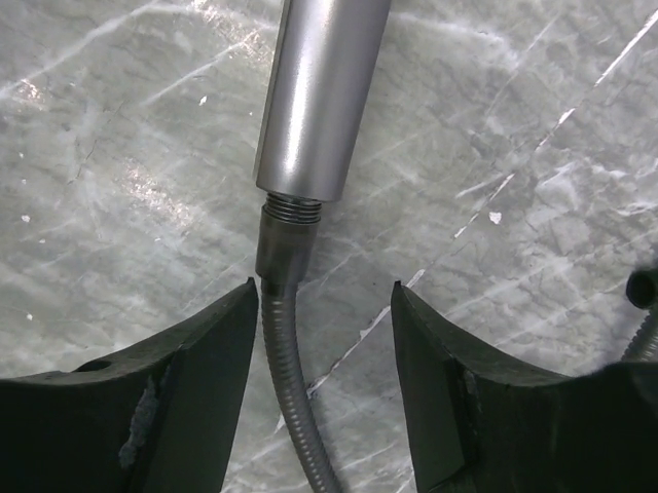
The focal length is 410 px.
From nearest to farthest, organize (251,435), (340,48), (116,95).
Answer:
(340,48), (116,95), (251,435)

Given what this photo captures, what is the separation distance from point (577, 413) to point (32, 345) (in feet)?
0.71

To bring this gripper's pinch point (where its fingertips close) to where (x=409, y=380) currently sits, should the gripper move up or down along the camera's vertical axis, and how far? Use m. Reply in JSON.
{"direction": "down", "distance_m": 0.019}

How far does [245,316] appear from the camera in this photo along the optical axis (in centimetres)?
13.4

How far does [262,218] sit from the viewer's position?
153 millimetres

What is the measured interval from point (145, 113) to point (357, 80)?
0.298 feet

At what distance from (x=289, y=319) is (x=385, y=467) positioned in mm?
111

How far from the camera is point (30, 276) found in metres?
0.17

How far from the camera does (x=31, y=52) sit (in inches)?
6.12

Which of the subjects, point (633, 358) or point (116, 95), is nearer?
point (116, 95)

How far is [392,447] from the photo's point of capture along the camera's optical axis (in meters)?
0.22

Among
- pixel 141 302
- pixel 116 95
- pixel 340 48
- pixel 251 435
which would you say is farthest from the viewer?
pixel 251 435

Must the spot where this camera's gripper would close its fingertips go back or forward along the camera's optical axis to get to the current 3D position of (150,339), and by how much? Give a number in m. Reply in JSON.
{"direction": "back", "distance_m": 0.055}

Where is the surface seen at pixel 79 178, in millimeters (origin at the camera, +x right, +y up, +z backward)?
(-108, 28, -168)

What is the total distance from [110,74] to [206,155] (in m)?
0.05

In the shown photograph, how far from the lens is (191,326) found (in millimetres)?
103

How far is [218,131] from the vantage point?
0.17m

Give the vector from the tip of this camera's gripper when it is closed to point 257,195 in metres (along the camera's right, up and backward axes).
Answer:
(-0.030, 0.040, -0.029)

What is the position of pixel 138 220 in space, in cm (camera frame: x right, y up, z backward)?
(-8.6, 1.0, -17.5)

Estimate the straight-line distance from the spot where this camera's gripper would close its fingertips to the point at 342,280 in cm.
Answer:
4.4

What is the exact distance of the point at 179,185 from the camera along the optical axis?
174mm

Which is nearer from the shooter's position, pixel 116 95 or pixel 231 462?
pixel 116 95

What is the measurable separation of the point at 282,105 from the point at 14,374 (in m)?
0.17

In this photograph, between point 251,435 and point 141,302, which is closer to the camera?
point 141,302

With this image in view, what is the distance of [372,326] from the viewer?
7.86 inches

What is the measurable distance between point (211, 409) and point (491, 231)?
15.1 centimetres

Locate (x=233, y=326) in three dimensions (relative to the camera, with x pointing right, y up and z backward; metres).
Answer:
(-0.031, -0.024, -0.120)
